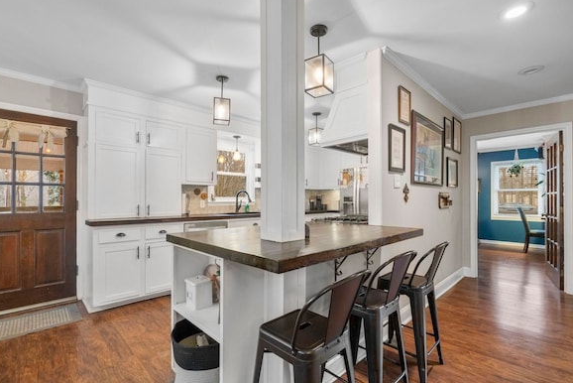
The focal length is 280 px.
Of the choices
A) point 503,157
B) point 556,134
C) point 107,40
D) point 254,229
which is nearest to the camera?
point 254,229

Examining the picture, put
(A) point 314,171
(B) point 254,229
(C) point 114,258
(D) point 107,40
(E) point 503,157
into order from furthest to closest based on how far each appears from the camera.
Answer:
1. (E) point 503,157
2. (A) point 314,171
3. (C) point 114,258
4. (D) point 107,40
5. (B) point 254,229

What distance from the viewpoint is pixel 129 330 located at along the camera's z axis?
2.54m

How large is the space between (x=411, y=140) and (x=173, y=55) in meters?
2.46

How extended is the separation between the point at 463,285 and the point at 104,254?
4.55 m

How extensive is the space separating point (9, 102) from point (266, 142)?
317cm

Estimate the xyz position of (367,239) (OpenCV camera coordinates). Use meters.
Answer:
(0.45, 0.27, 1.56)

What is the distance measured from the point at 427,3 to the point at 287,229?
5.92 feet

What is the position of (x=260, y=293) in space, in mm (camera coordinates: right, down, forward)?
(-137, 532, 1459)

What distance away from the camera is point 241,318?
4.50ft

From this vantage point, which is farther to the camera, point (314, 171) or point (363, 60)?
point (314, 171)

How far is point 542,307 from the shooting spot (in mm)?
3097

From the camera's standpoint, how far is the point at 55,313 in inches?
116

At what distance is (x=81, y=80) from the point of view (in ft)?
10.5

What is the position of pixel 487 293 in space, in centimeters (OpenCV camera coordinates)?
(257, 130, 356)

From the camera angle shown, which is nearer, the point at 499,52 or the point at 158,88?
the point at 499,52

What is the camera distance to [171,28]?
2253 mm

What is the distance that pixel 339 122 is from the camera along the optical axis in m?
2.76

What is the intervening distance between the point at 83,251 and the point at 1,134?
1.46 meters

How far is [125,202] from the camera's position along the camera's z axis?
3.34m

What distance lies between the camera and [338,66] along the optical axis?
2.80 metres

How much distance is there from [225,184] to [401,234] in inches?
131

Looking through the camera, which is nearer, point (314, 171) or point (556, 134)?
point (556, 134)
